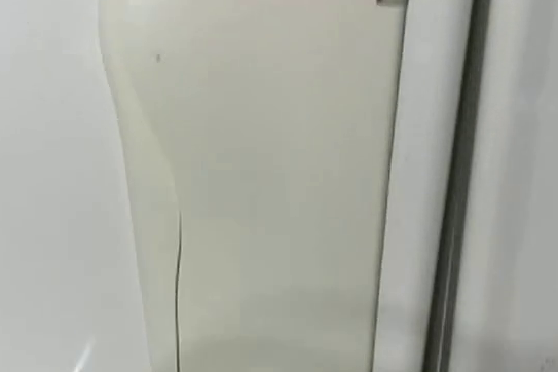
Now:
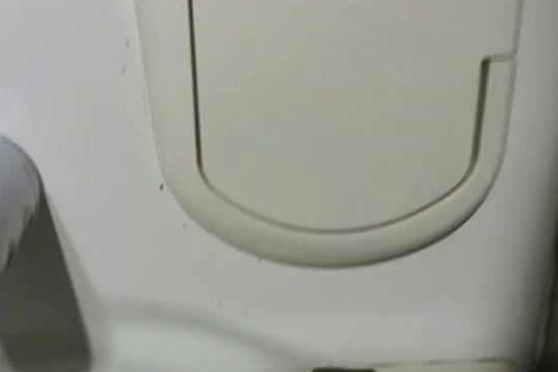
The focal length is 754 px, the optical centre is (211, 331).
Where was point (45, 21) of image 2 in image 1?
[100, 354]
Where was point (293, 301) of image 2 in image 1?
out of view
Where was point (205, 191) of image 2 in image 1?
out of view
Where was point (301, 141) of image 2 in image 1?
out of view
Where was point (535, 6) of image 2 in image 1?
out of view
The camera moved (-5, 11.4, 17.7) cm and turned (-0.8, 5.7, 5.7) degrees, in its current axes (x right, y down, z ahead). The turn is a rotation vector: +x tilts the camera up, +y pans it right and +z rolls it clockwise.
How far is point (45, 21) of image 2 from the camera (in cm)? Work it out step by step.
Match in image 1: (100, 354)
Lens distortion: small
Without the rotation = (100, 354) rotated by (0.8, -5.7, -5.7) degrees = (25, 359)
Disparity in y = 359 - 21 = 338 px
Pixels from centre = 359 - 331 = 28 px
Depth = (focal length * move down - pixels from centre * move ahead) / disparity = (754 * 11.4 - 28 * 17.7) / 338 = (8595.6 - 495.6) / 338 = 8100 / 338 = 24.0 cm
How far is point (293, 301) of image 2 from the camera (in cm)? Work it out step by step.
Match in image 1: out of view, so can't triangulate
Depth: about 28.1 cm
